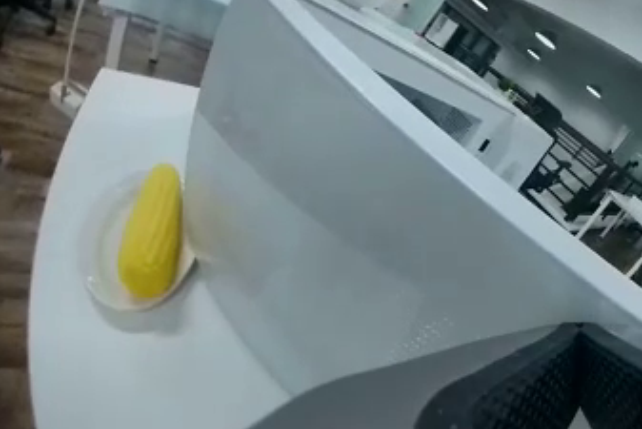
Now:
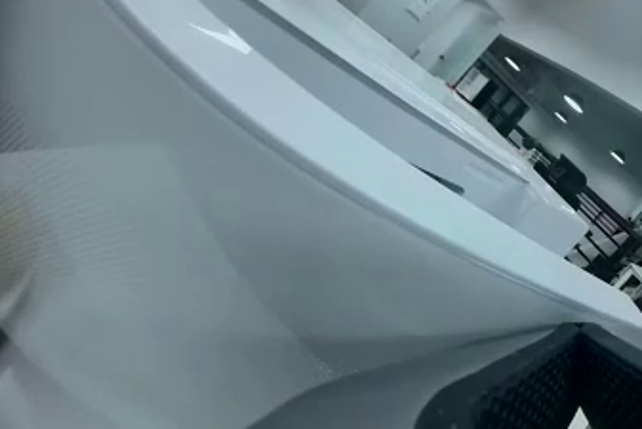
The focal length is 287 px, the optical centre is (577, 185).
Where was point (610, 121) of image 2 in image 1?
[584, 56]
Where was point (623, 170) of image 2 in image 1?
[600, 104]
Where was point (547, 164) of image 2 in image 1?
[524, 103]
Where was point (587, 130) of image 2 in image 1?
[561, 66]
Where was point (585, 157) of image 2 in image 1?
[561, 93]
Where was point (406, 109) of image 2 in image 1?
[455, 82]
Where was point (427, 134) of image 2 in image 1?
[464, 93]
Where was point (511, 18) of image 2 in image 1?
out of view
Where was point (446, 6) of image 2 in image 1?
out of view
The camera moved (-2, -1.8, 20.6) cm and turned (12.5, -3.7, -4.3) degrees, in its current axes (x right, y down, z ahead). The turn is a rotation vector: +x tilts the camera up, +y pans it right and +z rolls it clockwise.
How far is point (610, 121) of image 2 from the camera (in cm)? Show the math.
In image 1: (584, 56)
Lens distortion: small
Corrected for the turn = (584, 56) rotated by (-12.5, 3.7, 4.3) degrees = (608, 127)
Disparity in y = 127 - 121 = 6 px, too small to triangulate
Depth: about 498.5 cm
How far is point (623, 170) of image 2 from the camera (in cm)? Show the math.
In image 1: (600, 104)
Lens distortion: small
Corrected for the turn = (600, 104) rotated by (-12.5, 3.7, 4.3) degrees = (621, 171)
Disparity in x = 621 - 623 = -2 px, too small to triangulate
Depth: about 481.8 cm
